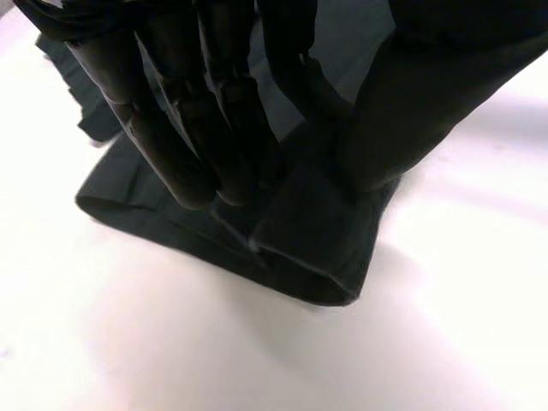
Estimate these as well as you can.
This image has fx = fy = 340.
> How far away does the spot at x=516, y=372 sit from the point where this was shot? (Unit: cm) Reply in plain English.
Its depth is about 13.4 centimetres.
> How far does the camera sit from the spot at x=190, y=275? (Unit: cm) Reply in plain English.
19.9 centimetres.
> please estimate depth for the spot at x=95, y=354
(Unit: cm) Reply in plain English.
Close to 19.3 centimetres.
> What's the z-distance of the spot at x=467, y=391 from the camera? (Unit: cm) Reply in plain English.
Roughly 13.5 centimetres.
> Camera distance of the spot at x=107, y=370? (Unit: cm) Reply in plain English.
About 18.6 centimetres from the camera.
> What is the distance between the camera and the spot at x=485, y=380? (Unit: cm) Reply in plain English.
Looks like 13.5 centimetres.
